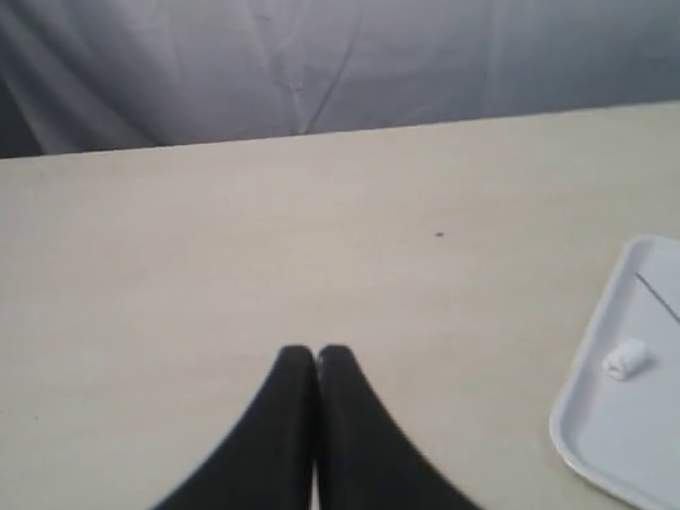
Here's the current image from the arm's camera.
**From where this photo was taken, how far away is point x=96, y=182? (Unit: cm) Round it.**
61 cm

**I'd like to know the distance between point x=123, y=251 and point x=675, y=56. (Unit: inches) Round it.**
28 in

